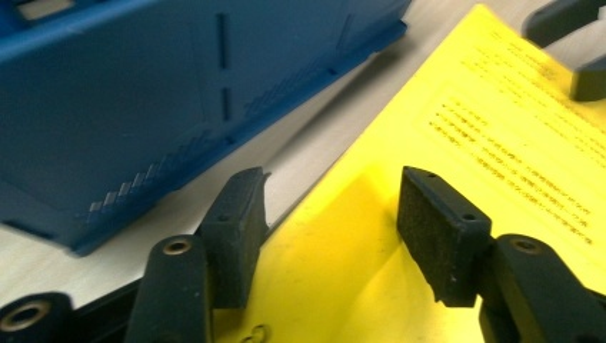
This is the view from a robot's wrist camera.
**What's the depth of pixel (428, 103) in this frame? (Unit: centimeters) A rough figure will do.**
about 13cm

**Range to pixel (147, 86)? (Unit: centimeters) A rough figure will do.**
about 10cm

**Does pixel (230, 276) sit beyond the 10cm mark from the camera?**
no

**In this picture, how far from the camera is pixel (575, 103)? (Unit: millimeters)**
about 154mm

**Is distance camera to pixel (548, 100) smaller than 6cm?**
no

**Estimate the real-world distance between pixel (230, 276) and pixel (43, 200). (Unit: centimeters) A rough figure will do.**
about 7cm

